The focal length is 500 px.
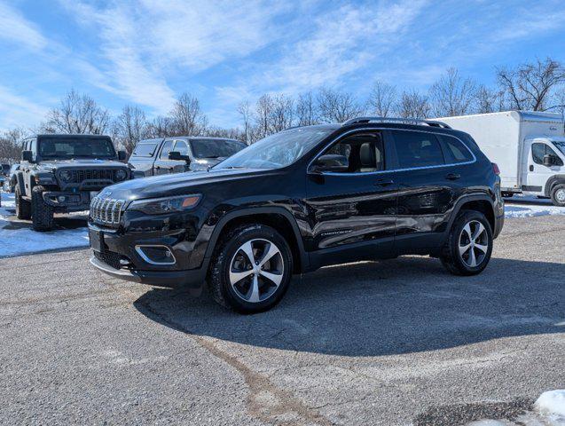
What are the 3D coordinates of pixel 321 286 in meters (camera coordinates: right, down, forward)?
(0.44, 0.82, 5.58)

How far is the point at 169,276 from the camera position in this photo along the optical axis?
414cm

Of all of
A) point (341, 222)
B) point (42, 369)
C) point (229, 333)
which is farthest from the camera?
point (341, 222)

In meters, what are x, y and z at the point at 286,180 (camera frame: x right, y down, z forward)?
(0.04, -0.30, 4.66)

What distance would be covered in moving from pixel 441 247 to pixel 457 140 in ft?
4.57

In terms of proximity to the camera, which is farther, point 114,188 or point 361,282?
point 361,282

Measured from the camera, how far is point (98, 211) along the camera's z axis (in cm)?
465

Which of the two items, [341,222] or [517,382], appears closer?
[517,382]

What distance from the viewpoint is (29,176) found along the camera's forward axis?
10617mm

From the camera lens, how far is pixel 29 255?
25.8ft

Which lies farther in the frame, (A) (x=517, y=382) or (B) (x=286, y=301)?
(B) (x=286, y=301)

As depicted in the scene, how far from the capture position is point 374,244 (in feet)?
16.9

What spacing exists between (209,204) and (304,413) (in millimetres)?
2028

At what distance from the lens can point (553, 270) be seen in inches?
254

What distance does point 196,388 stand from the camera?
307cm

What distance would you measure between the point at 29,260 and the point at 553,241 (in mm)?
8654

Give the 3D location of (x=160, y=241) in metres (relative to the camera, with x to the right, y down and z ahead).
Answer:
(-1.00, 0.24, 4.13)

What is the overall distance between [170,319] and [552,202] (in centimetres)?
1684

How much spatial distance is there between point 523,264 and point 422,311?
307 cm

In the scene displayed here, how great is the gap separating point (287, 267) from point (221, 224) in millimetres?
763

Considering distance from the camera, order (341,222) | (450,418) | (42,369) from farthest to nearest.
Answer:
(341,222) → (42,369) → (450,418)

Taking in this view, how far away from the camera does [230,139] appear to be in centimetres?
1265

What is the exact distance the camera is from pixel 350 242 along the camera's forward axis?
4.97m
